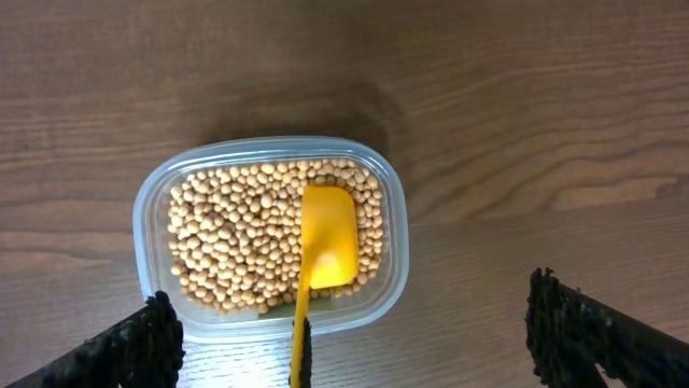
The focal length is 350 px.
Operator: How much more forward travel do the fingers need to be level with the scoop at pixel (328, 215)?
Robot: Around 115 mm to go.
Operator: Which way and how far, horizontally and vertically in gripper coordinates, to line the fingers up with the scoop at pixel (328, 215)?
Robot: Shift 8 mm left and 29 mm down.
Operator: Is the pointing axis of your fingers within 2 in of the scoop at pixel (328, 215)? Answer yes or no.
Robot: Yes.
